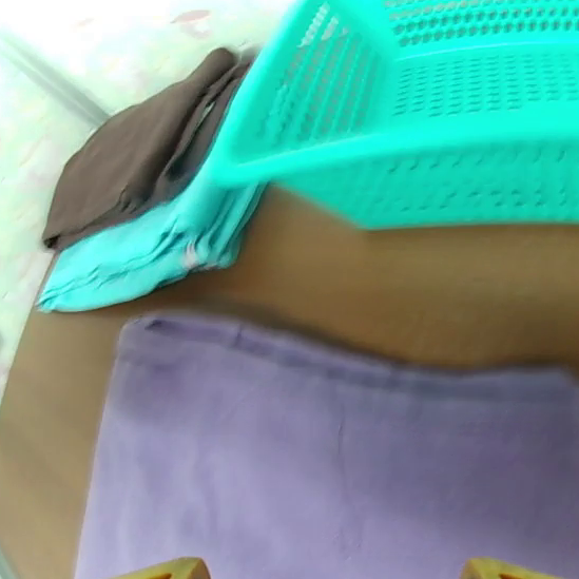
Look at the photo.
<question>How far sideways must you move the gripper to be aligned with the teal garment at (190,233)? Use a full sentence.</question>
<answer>I need to move sideways to line up with the teal garment at (190,233), and the move is 12.0 cm left.</answer>
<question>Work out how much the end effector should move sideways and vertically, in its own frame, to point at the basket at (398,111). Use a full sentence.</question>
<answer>The in-plane displacement from the gripper axis to the basket at (398,111) amounts to 3.6 cm right and 10.9 cm up.</answer>
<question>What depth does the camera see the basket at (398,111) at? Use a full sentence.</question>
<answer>The z-distance from the camera to the basket at (398,111) is 30.3 cm.</answer>
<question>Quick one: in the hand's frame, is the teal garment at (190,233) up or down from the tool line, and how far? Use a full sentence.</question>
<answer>In gripper coordinates, the vertical delta from the gripper's pointing axis to the teal garment at (190,233) is 2.0 cm up.</answer>
